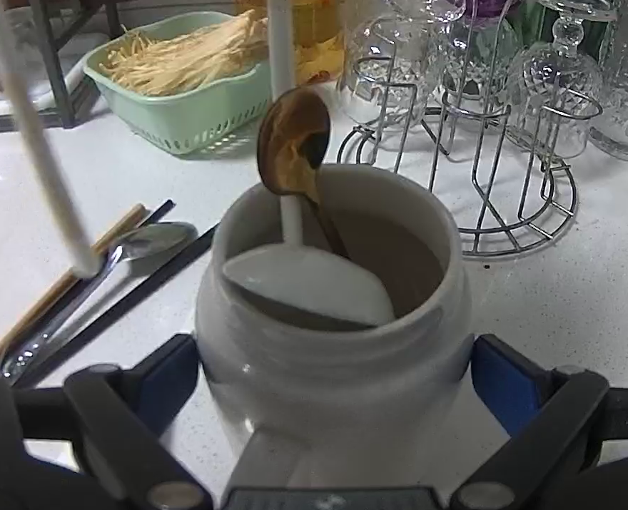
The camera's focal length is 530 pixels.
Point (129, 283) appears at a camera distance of 294 mm.
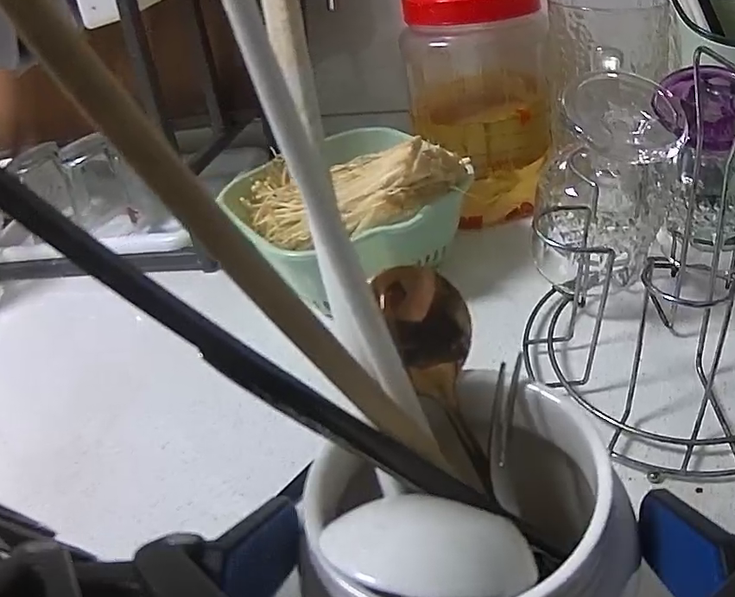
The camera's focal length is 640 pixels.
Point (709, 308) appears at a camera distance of 322 mm.
